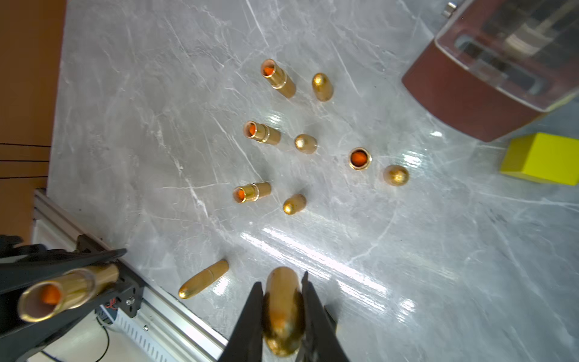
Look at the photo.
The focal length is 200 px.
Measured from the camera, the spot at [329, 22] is 22.6 cm away.
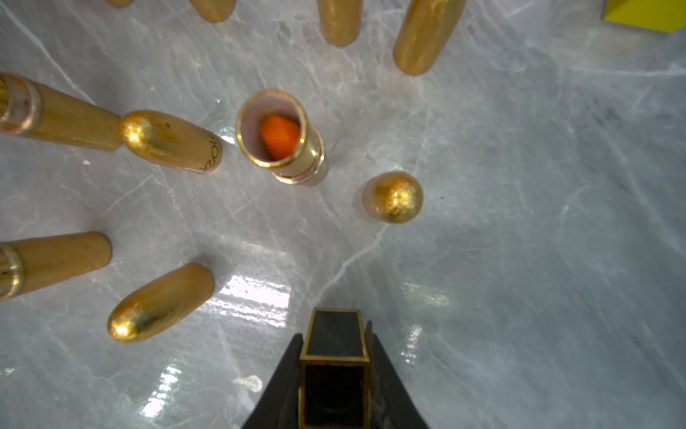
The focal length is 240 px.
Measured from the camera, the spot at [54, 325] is 12.1 cm away.
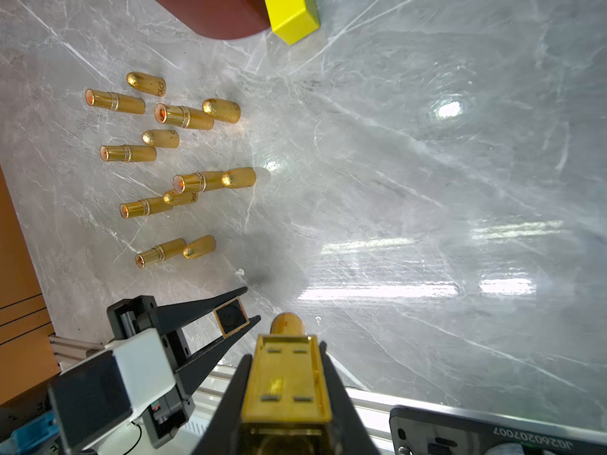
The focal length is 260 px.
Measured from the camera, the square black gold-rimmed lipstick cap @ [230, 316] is 22.0 cm away.
